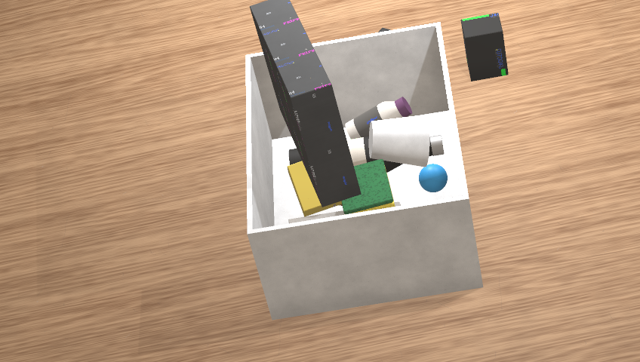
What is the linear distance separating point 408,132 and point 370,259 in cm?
20.3

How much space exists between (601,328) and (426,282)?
0.25 meters

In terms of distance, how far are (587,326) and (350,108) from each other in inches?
22.60

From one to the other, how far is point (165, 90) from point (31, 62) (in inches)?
11.28

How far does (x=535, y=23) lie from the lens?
2.67 m

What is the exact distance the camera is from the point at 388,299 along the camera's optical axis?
2.26m

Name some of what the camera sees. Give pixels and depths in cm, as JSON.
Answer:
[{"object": "cup", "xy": [401, 140], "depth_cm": 228.7}]

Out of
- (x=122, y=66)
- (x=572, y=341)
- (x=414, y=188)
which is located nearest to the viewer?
(x=572, y=341)

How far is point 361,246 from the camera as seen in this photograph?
2.19 metres

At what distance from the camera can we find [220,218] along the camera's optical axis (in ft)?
8.06

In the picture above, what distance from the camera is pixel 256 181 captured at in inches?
90.15

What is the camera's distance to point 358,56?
2.47 metres

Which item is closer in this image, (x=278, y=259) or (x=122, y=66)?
(x=278, y=259)

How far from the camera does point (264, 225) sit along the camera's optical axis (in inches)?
90.63

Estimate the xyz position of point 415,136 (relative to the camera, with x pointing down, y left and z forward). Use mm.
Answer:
(-62, -135, 2286)

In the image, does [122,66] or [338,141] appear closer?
[338,141]

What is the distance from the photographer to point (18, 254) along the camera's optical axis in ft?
8.13

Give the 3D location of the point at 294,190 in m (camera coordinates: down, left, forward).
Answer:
(0.014, 0.039, 2.469)
